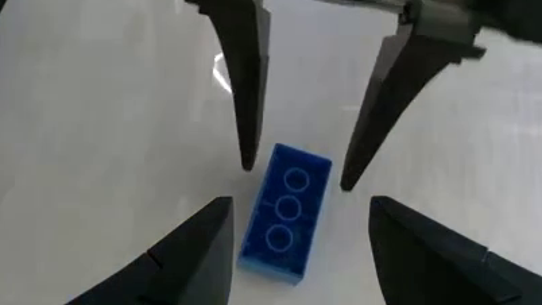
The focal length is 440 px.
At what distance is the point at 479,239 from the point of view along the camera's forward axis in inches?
9.53

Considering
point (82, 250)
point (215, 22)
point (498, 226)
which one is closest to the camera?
point (215, 22)

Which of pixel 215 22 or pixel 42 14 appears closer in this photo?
pixel 215 22

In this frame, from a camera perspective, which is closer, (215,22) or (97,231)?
(215,22)

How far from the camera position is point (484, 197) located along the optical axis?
25.4 centimetres

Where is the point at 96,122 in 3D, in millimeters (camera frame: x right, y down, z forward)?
(-98, -17, 245)

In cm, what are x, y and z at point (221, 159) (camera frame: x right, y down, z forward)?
(-2.7, 0.4, 24.4)

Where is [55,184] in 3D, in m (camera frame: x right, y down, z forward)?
(-0.111, 0.016, 0.226)

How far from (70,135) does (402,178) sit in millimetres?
188

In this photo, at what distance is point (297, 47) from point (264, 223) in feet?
0.424

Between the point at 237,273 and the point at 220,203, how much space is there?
12.5 centimetres

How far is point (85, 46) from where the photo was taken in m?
0.267

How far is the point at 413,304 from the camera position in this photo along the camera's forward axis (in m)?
0.084

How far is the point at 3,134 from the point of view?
0.235m

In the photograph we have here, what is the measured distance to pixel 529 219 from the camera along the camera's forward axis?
0.252 m

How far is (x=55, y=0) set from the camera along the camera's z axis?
0.281 metres

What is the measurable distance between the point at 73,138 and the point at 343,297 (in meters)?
0.166

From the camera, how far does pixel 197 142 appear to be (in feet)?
0.811

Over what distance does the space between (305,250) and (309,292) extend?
0.024 metres

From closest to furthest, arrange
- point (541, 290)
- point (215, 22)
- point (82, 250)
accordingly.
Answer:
point (541, 290), point (215, 22), point (82, 250)

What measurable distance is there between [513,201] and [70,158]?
0.251m

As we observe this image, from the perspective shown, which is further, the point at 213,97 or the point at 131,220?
the point at 213,97

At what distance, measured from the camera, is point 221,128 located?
0.253m
